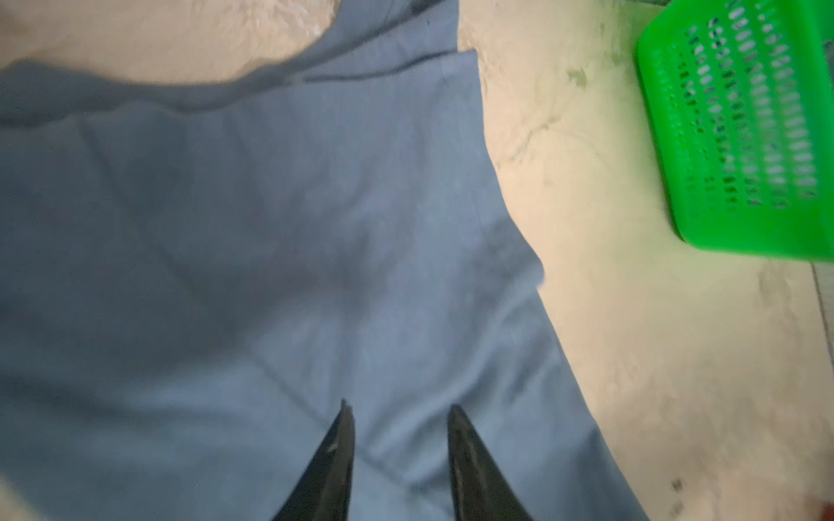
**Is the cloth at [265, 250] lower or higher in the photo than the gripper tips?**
higher

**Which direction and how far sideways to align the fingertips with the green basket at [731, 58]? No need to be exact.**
235 millimetres to the right

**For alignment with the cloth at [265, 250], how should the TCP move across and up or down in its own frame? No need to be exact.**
64 millimetres to the left; 25 millimetres up

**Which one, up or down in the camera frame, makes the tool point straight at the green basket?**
up

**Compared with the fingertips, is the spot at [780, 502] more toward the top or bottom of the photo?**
bottom

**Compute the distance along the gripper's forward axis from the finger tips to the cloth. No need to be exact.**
roughly 67 millimetres

